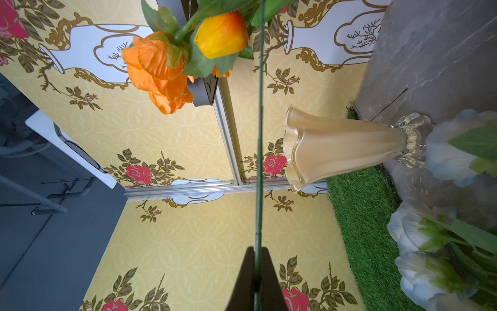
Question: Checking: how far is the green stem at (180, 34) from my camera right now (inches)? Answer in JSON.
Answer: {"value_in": 7}

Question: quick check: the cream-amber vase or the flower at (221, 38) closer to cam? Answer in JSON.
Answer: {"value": "flower"}

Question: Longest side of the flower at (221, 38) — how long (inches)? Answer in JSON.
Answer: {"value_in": 2}

